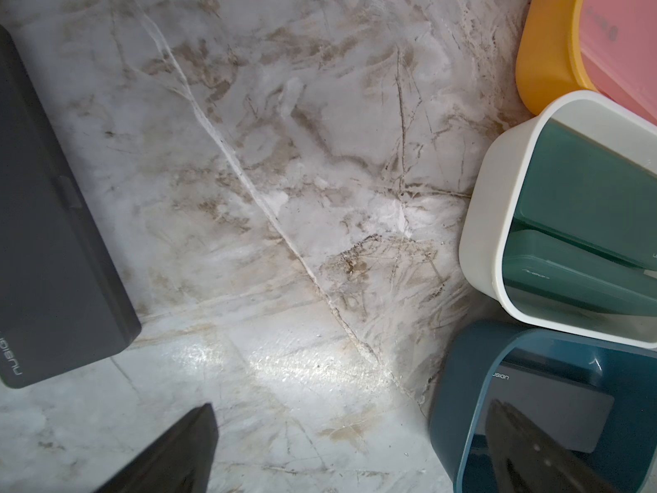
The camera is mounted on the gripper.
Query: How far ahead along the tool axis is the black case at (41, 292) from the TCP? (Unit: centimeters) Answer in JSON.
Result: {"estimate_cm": 7.7}
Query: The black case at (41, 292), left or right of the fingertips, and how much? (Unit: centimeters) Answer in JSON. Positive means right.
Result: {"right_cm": -18.3}
